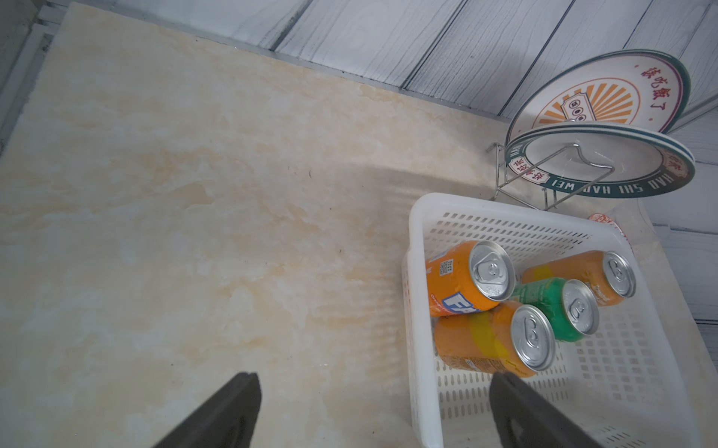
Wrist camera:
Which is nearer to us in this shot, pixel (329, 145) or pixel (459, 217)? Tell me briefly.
Looks like pixel (459, 217).
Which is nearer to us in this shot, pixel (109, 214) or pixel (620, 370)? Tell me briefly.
Looks like pixel (109, 214).
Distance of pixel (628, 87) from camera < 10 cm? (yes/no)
No
